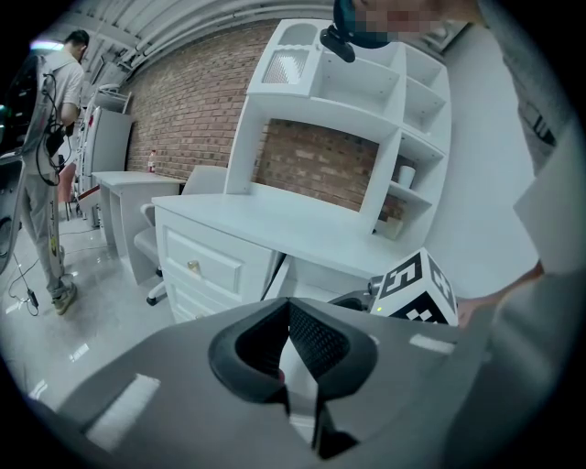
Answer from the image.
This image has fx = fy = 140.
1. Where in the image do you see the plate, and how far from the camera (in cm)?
Not in view.
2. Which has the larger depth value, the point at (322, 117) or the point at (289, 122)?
The point at (289, 122).
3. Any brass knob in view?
Yes.
